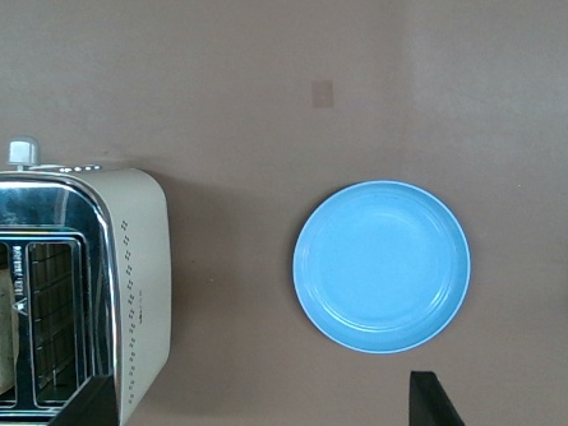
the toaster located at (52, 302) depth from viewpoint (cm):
43.1
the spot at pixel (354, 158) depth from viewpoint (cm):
55.9
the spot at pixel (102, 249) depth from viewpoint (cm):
40.0
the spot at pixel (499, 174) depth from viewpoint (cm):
55.6
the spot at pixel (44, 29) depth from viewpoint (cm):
55.4
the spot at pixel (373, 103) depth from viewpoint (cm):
55.1
